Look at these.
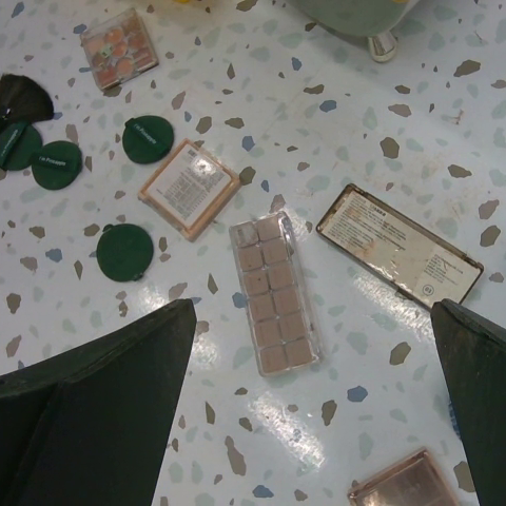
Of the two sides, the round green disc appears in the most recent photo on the left.
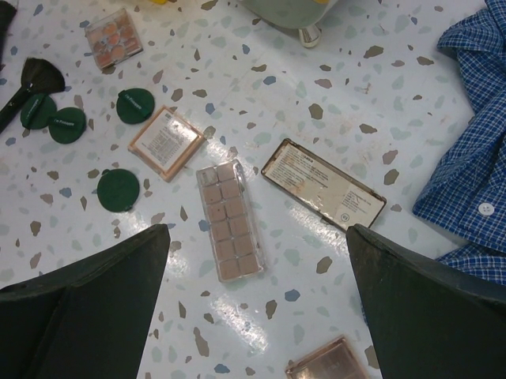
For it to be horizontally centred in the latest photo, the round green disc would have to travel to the right.
